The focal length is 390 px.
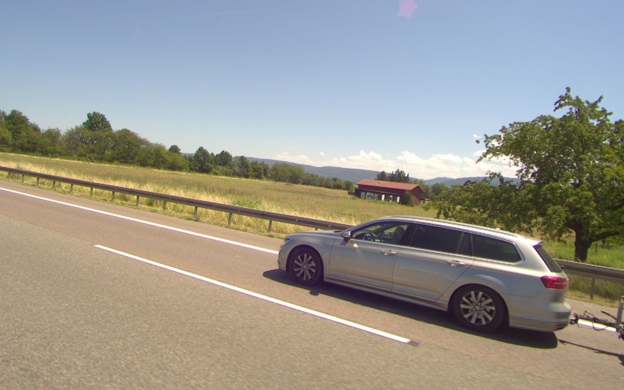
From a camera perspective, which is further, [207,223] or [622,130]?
[622,130]

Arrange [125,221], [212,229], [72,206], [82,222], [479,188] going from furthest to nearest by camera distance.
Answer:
1. [479,188]
2. [72,206]
3. [212,229]
4. [125,221]
5. [82,222]

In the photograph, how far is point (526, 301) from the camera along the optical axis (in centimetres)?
527

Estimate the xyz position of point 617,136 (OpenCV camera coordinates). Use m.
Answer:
(14.05, -2.61, 18.77)

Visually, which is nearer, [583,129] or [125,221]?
[125,221]

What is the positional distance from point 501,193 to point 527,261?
16275mm

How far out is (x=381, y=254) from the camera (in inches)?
246

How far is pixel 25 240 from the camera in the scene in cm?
740

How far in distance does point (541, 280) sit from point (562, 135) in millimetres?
18356

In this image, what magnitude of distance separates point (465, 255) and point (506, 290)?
66cm

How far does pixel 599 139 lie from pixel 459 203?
252 inches

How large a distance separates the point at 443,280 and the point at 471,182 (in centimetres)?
1941

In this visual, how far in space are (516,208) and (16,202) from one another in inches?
794

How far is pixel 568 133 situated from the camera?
58.1 ft

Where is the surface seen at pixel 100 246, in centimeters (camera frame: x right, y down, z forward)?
(-434, 102, 789)

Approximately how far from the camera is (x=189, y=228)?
526 inches

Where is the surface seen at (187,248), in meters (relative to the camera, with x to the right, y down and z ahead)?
(-2.95, 1.21, 9.14)

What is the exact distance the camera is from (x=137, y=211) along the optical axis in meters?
16.7

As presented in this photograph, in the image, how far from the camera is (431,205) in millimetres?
20743

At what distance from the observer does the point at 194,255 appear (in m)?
8.30

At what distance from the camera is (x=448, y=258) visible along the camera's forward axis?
5.81 metres

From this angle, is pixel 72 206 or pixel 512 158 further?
pixel 512 158

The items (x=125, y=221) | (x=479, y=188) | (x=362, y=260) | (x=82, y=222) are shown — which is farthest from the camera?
(x=479, y=188)
